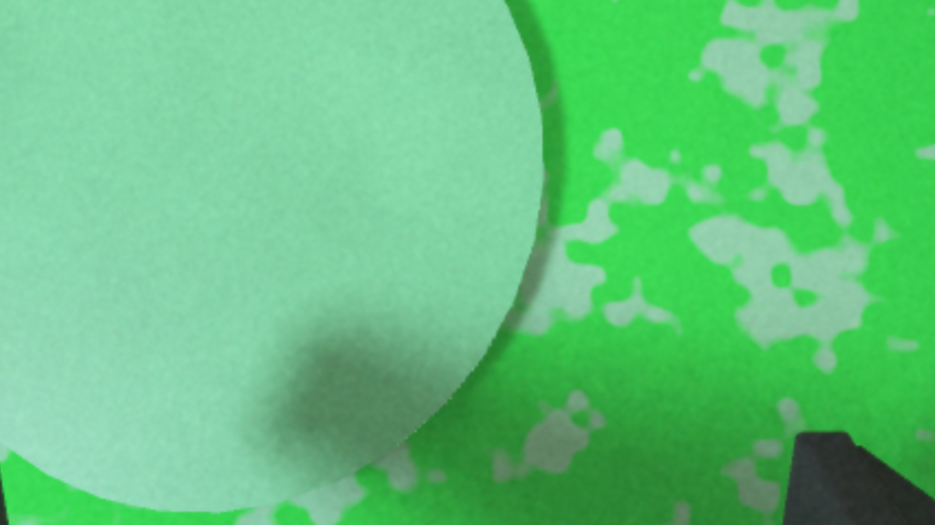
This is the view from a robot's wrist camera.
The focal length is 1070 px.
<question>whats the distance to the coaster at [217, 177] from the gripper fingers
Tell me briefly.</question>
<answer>My estimate: 5.8 cm.</answer>
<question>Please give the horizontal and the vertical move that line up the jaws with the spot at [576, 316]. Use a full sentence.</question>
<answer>Move the gripper 2.6 cm to the right and 0.1 cm up.</answer>
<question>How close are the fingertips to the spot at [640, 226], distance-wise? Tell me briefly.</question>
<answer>Close to 5.6 cm.</answer>
